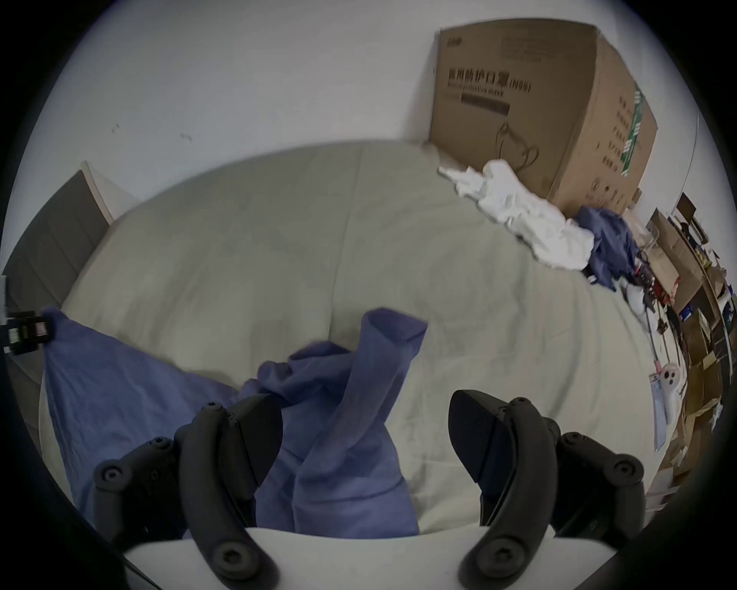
Q1. Quick one: depth of point (459, 360)? No need to be exact.
A1. About 19cm

Q2. How much distance lies between point (217, 396) and point (435, 204), point to point? No need to be exact.
A2. About 41cm

Q3. Camera-to-point (478, 355) range? No need to be exact.
A3. About 19cm

Q4. ok so point (435, 204) and point (290, 272), which one is further away from the camera in this shot
A4. Point (435, 204)

Q5. At what distance from the camera does point (217, 396) appear? No need to be exact.
A5. About 15cm

